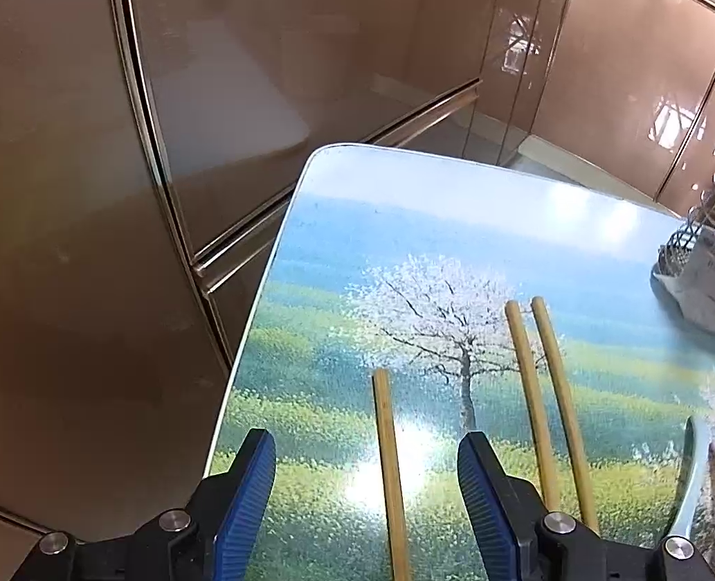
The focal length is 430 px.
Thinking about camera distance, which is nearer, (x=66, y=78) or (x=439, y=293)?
(x=66, y=78)

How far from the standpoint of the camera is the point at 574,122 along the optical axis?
108.5 centimetres

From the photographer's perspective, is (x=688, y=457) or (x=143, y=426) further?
(x=143, y=426)

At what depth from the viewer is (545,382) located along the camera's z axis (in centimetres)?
22.8

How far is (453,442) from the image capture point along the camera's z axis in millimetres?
202

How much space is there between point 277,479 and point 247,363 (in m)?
0.067

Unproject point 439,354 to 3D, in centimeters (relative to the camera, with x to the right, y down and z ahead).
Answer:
(4.7, 3.6, 23.6)

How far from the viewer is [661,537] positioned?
16.2 cm

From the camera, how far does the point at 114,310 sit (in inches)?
10.46

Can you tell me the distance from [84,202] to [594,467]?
0.325 meters

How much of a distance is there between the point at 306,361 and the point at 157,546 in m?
0.164

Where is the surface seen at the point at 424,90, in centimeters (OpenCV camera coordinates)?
(8.3, -25.4, 49.3)

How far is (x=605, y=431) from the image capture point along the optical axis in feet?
0.678

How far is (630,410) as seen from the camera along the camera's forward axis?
0.709 feet

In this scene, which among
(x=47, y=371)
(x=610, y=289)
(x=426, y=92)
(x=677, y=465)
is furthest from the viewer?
(x=426, y=92)

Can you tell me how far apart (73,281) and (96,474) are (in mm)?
199

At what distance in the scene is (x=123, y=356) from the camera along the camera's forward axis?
0.953 ft

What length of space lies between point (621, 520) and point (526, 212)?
24.4cm

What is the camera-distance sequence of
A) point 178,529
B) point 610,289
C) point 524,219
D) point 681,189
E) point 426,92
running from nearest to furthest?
point 178,529 < point 610,289 < point 524,219 < point 426,92 < point 681,189

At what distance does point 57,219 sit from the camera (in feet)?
0.641

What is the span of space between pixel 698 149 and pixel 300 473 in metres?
1.284

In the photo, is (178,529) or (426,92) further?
(426,92)

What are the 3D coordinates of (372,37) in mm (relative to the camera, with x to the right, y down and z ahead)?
(12, -240, 352)
